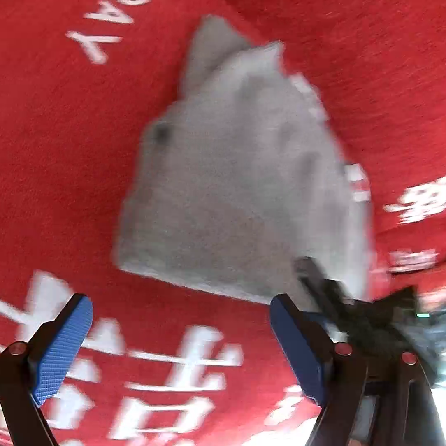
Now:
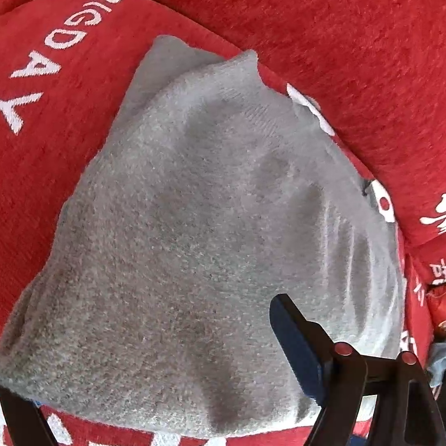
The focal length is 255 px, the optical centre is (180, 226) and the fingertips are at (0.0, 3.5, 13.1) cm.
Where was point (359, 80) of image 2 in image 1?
[356, 80]
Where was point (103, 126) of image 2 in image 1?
[173, 76]
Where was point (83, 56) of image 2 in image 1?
[151, 15]
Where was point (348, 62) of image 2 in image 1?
[351, 65]
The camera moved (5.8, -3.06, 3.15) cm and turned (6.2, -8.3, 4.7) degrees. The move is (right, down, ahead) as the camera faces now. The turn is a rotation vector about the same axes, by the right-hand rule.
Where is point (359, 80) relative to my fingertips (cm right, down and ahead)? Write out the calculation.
Match in image 1: (356, 80)
Lens distortion: too large to triangulate
Depth ≈ 17.5 cm
Right of the camera ≈ 17.9 cm
Down from the camera ≈ -14.5 cm
Offset = (right, down, depth) − fingertips = (17.9, -14.5, 17.5) − (0.0, 3.5, 13.1) = (17.9, -18.0, 4.4) cm
Is that point where the fingertips would close? no
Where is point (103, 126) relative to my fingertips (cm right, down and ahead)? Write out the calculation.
Match in image 1: (173, 76)
Lens distortion: noticeable, but triangulation still works here
With the camera's turn undone = (173, 76) rotated by (-6.2, 8.3, -4.7) degrees = (199, 110)
Shift in x = 199 − 103 = 96 px
Pixels from centre = 199 − 180 = 19 px
Depth = (focal length × move right − pixels from centre × move ahead) / shift = (255 × 5.8 − 19 × 3.15) / 96 = (1479 − 59.85) / 96 = 1419.15 / 96 = 14.8 cm
Right of the camera ≈ -4.9 cm
Down from the camera ≈ -6.3 cm
Offset = (right, down, depth) − fingertips = (-4.9, -6.3, 14.8) − (0.0, 3.5, 13.1) = (-4.9, -9.8, 1.7) cm
Is that point where the fingertips would close? no
